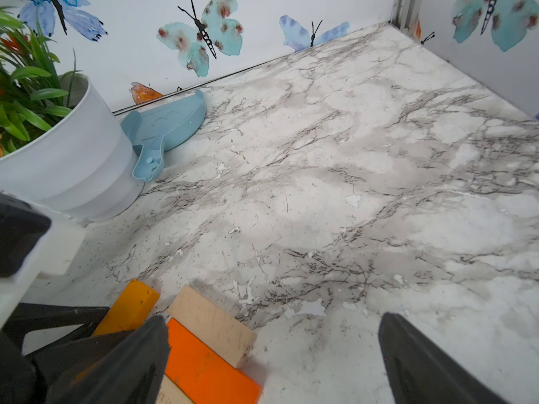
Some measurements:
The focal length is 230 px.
the orange block at pixel (208,379) depth along approach from fingertips:
2.9 cm
the orange block at pixel (208,379) lateral position vs fingertips:
4.5 cm to the left
tool-frame up/down offset to the orange block at pixel (208,379):
9.3 cm down
